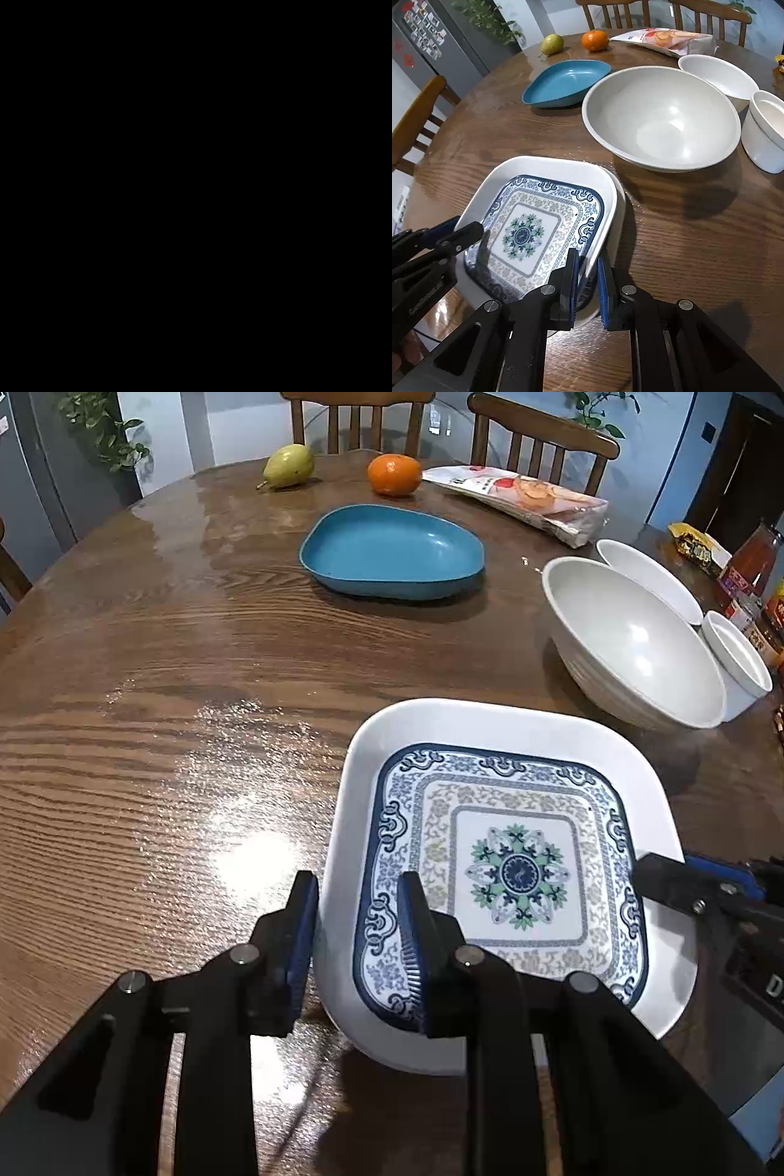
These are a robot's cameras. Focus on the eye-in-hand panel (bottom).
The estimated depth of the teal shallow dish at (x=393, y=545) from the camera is 10.7 inches.
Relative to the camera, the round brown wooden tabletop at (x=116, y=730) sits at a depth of 7.0 inches.
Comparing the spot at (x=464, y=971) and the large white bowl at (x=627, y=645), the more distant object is the large white bowl at (x=627, y=645).
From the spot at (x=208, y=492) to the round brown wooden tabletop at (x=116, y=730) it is 15.9 inches.
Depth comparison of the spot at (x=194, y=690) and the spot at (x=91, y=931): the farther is the spot at (x=194, y=690).
